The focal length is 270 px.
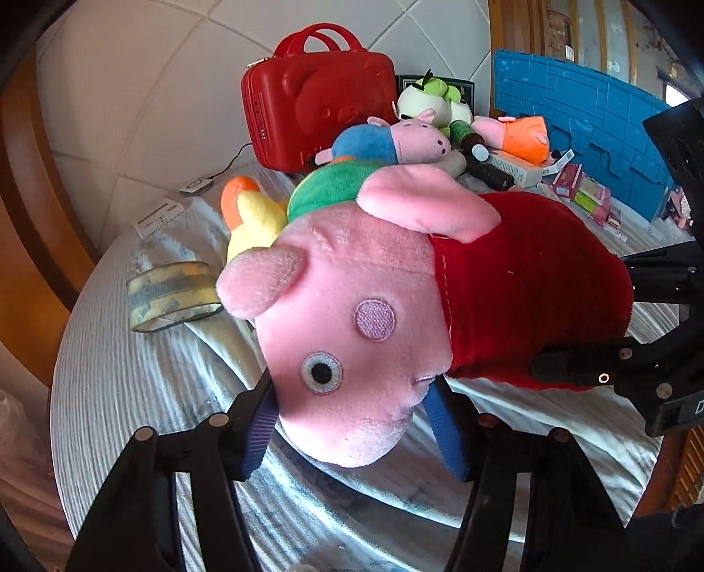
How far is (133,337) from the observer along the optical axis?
238mm

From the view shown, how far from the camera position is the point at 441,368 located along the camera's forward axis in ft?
0.307

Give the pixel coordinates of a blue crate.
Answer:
[585,123]

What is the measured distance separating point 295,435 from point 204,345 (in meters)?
0.170

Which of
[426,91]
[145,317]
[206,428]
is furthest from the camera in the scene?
[426,91]

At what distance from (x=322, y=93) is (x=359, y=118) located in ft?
0.282

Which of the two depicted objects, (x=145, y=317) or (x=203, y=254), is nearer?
(x=145, y=317)

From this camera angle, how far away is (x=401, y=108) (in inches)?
16.73

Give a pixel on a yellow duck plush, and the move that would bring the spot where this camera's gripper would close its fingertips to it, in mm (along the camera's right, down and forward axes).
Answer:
[251, 220], offset (-70, -90, 49)

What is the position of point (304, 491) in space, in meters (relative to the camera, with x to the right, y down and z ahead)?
(-0.030, 0.126, 0.141)

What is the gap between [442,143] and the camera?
0.316 metres

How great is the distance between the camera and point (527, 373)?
9.8cm

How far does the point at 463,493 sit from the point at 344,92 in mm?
536

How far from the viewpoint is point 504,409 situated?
0.162m

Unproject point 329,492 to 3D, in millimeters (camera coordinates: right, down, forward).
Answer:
(-13, 124, 140)

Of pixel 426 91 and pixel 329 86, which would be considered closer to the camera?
pixel 329 86

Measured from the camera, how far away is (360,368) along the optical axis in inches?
3.56

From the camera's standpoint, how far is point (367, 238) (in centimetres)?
9.6

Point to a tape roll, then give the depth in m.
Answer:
(172,295), 0.199 m

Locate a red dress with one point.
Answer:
(532, 286)

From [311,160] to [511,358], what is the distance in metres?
0.447
